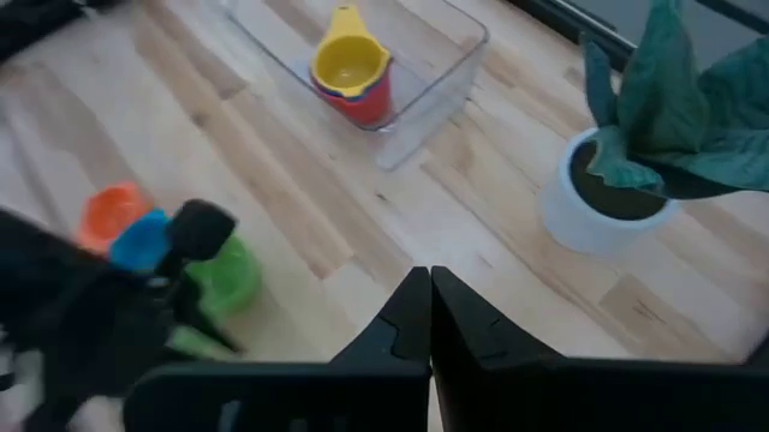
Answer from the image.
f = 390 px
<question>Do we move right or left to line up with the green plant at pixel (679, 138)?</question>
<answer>right</answer>
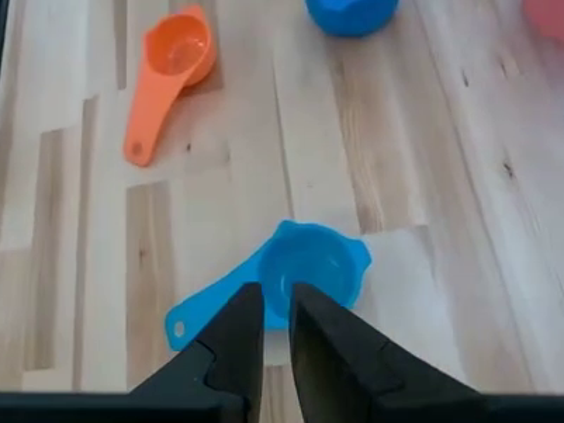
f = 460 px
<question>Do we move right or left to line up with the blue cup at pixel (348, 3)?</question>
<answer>right</answer>
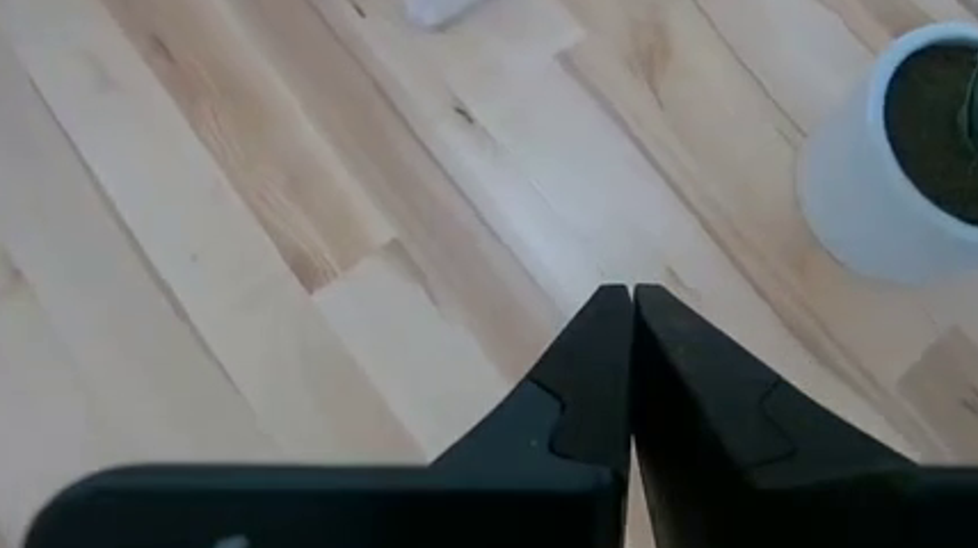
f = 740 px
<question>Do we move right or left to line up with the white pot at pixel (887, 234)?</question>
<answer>right</answer>
